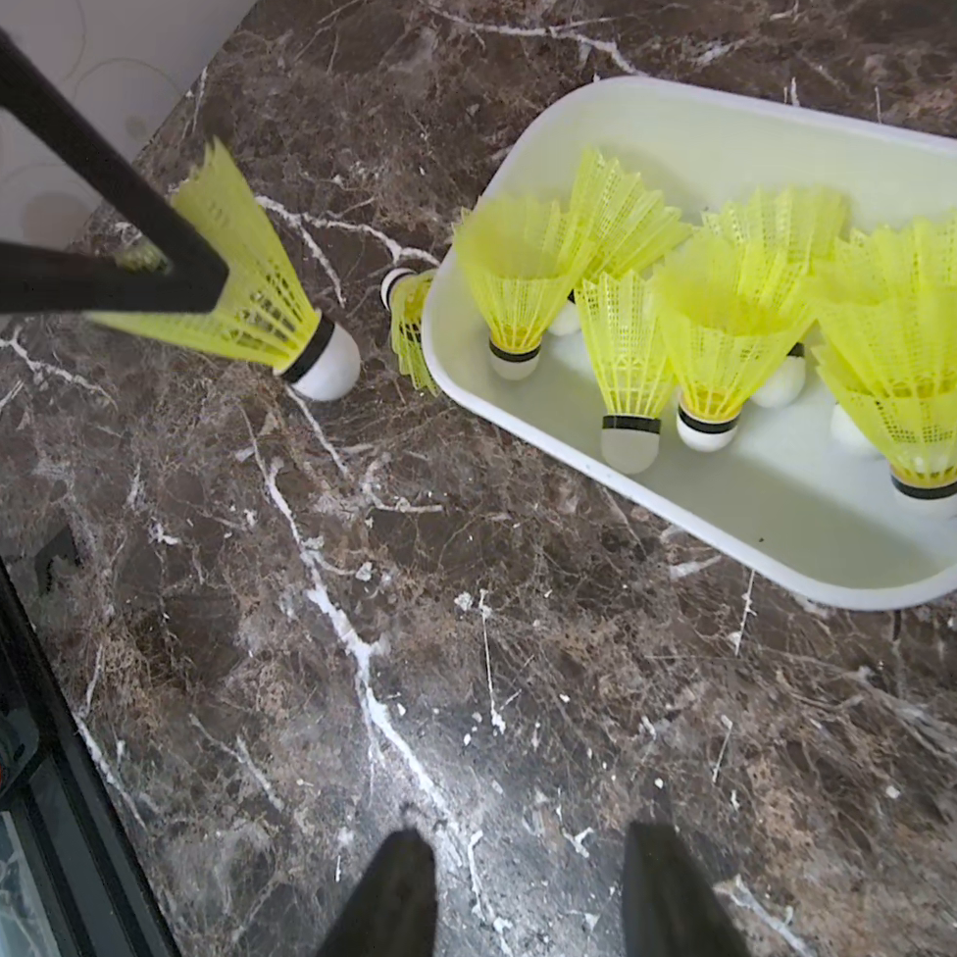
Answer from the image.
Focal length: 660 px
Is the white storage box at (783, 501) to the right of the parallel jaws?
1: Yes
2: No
1
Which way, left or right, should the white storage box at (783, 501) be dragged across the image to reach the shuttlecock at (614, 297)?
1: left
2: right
1
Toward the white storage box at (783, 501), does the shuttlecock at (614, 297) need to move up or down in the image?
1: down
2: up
1
